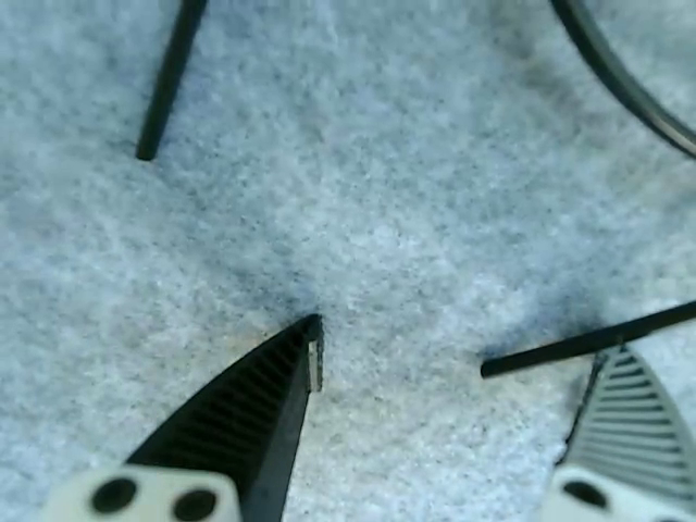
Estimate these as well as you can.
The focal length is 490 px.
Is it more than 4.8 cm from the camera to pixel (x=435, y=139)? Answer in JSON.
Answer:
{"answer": true}
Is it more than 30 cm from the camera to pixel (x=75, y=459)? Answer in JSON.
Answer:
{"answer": false}
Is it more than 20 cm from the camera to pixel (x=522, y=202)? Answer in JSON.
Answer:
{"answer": false}
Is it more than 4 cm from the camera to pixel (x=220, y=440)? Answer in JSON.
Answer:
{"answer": true}
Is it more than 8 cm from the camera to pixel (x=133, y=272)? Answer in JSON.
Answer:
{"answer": true}
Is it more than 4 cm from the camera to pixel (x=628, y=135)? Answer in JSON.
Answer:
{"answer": true}
